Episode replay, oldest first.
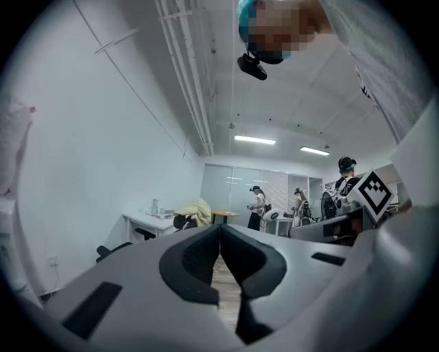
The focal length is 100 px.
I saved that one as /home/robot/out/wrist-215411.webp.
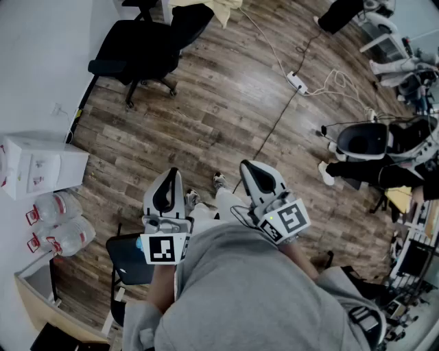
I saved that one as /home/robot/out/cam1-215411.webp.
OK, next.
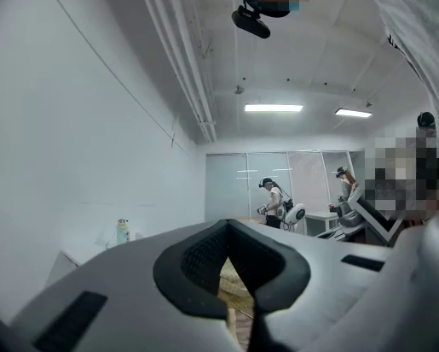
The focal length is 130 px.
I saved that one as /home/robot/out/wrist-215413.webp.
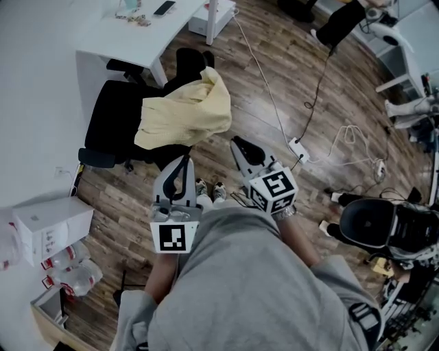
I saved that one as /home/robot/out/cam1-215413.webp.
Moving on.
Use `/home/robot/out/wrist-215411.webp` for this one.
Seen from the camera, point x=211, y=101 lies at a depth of 2.13 m.
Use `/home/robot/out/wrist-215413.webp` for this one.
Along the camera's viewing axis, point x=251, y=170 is 3.17 m out.
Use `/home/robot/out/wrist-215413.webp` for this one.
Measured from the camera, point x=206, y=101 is 1.96 m away.
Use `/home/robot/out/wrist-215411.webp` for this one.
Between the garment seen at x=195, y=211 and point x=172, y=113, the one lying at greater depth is point x=172, y=113.
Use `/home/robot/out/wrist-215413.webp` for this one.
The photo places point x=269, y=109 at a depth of 2.19 m.
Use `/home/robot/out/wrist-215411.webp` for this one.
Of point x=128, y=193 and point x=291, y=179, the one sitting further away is point x=291, y=179.
